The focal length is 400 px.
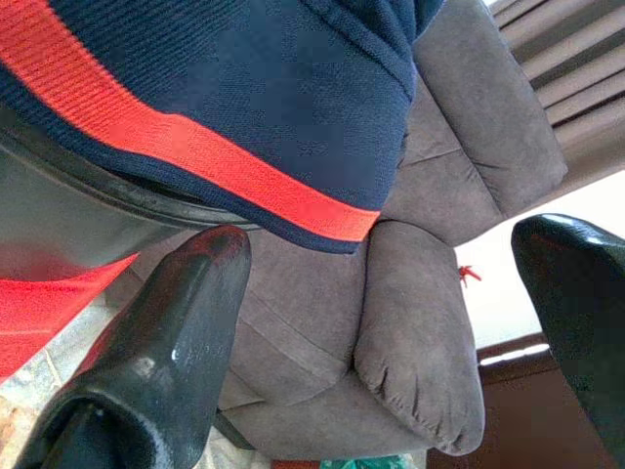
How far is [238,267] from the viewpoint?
0.09m

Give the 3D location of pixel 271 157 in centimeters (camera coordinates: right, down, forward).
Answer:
(-1.4, -2.3, 13.1)

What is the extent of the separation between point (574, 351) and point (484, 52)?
0.97 m

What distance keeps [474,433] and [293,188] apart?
72.2cm

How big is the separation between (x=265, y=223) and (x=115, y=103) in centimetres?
6.6

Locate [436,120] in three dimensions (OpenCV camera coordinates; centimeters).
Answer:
(28.9, -25.5, 93.6)

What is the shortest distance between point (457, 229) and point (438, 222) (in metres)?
0.06

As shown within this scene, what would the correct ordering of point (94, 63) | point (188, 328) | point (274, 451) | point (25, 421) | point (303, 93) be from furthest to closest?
1. point (274, 451)
2. point (25, 421)
3. point (303, 93)
4. point (94, 63)
5. point (188, 328)

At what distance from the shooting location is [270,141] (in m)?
0.13

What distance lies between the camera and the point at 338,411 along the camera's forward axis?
76.4cm

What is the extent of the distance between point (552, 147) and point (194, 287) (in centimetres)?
111.1

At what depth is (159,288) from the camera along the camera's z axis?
0.217 feet

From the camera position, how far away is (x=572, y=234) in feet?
0.26

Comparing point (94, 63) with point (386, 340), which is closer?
point (94, 63)

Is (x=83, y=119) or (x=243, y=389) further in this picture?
(x=243, y=389)

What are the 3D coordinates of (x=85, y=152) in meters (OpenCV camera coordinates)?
(-0.060, -0.020, 0.103)

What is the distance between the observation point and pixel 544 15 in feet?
3.27

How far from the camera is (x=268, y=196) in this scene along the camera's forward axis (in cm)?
13.8

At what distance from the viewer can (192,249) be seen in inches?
3.05

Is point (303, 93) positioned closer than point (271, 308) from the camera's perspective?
Yes

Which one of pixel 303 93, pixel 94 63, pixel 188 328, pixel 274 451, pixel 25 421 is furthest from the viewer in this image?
pixel 274 451

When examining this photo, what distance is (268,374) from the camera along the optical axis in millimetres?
735
